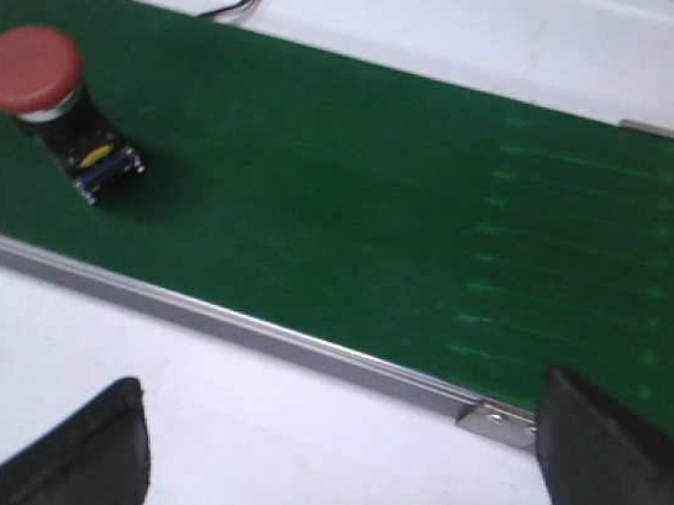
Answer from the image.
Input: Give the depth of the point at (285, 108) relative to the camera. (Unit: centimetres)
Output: About 30.6 centimetres.
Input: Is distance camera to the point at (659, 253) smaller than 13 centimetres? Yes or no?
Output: No.
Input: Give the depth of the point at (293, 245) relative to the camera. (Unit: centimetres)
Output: The point at (293, 245) sits about 27.7 centimetres away.
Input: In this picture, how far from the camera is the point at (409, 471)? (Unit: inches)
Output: The depth is 11.7 inches.
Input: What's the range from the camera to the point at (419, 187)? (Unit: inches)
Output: About 11.3 inches.
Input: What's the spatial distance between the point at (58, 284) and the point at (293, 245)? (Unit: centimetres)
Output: I get 14.7 centimetres.
